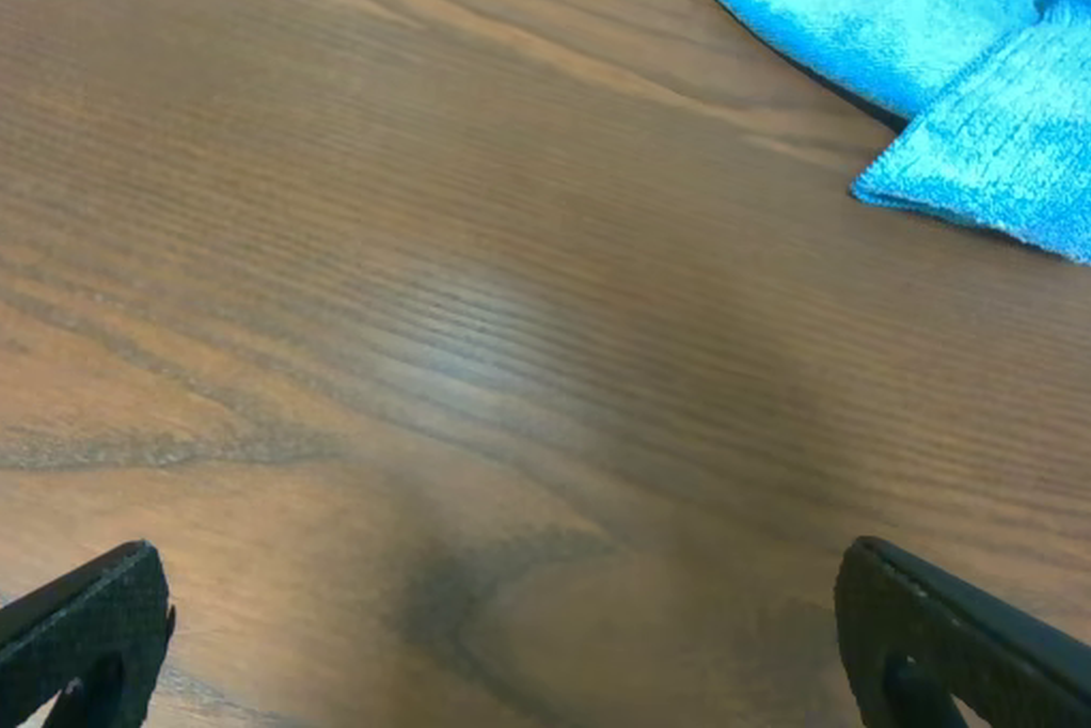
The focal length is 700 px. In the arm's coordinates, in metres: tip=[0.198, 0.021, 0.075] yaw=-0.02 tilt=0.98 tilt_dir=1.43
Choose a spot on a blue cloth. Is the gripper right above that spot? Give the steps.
Blue cloth: at (1017, 52)
Where the gripper would land: (425, 666)
Gap right in the image ~ 0.227 m
Gap up in the image ~ 0.231 m
Image right, in the arm's axes = (cos(yaw), sin(yaw)) = (cos(-0.02), sin(-0.02)) = (1.000, -0.020)
Image up, in the arm's axes = (-sin(yaw), cos(yaw)) = (0.020, 1.000)
Move = gap right * image right + gap up * image up = 0.227 * (1.000, -0.020) + 0.231 * (0.020, 1.000) = (0.232, 0.226) m
Goal = tip + move = (0.198, 0.021) + (0.232, 0.226) = (0.430, 0.247) m
Length of the move = sqrt(0.232**2 + 0.226**2) = 0.324 m
Lined up (within 0.02 m)? 0.324 >= 0.02, so no
